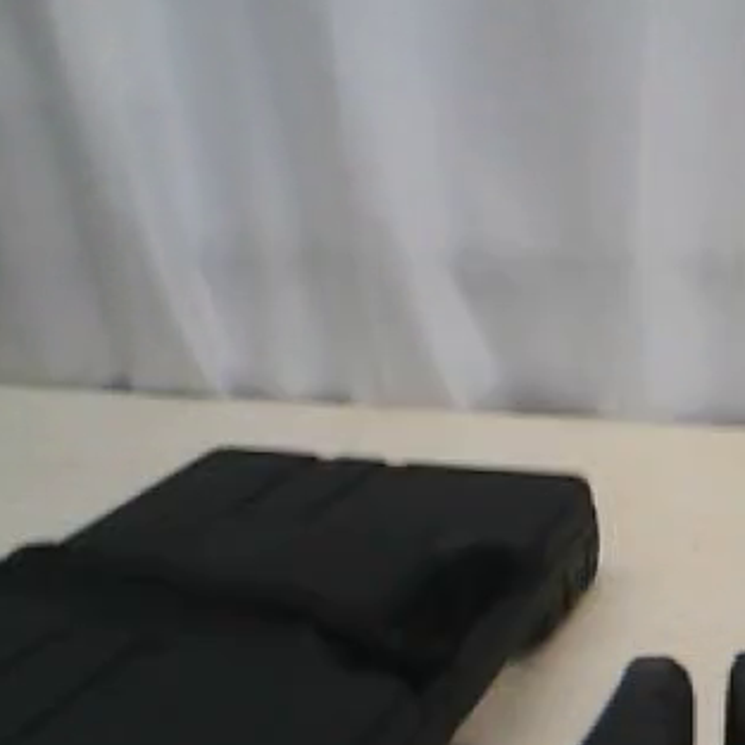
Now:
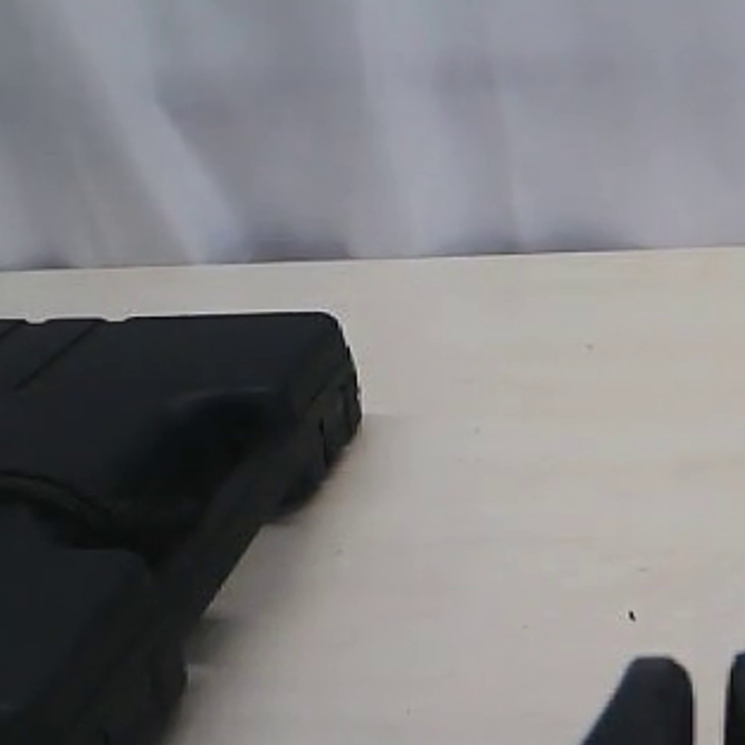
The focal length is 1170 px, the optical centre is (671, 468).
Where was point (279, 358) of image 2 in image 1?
[537, 511]
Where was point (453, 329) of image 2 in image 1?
[685, 495]
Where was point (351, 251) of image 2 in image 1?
[600, 409]
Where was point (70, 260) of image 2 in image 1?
[351, 396]
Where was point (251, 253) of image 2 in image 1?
[509, 402]
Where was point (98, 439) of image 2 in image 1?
[379, 569]
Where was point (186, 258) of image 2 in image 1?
[452, 402]
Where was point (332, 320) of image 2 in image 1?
[583, 483]
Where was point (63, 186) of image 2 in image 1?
[357, 334]
